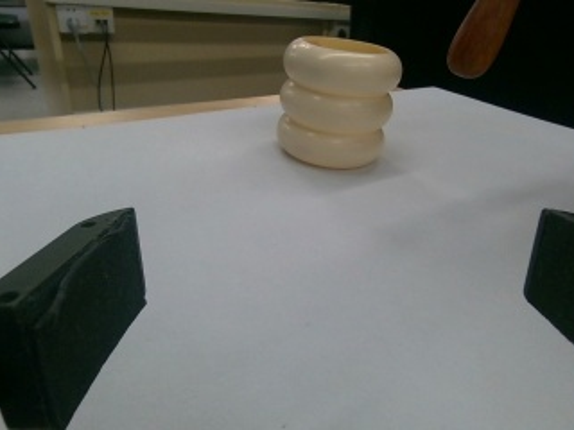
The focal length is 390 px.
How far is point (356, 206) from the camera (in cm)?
30.1
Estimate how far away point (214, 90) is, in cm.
169.4
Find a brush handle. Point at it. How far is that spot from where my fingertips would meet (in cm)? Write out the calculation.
Where the fingertips would meet: at (327, 222), depth: about 11.2 cm
Brush handle: at (483, 29), depth: about 25.3 cm
Forward = object depth - fingertip depth = 25.3 - 11.2 = 14.1 cm
Right of the fingertips: about 11.5 cm
Down from the fingertips: about -12.4 cm
Total distance = sqrt(forward^2 + right^2 + down^2) = sqrt(14.1^2 + 11.5^2 + (-12.4)^2) = 22.0 cm
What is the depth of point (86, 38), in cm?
133.5
